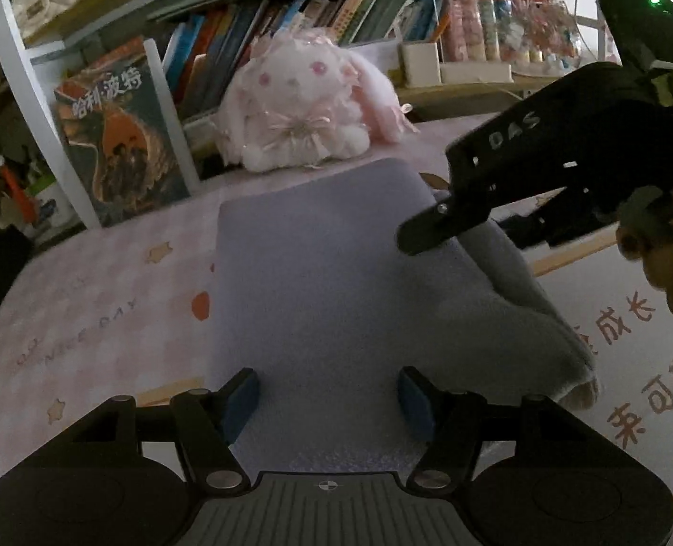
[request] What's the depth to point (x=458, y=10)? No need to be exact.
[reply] 434mm
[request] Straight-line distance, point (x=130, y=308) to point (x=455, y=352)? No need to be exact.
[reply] 290mm
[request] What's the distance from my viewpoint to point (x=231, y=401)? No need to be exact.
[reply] 105mm
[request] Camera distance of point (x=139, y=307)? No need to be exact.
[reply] 295mm
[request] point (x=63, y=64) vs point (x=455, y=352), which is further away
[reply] point (x=63, y=64)
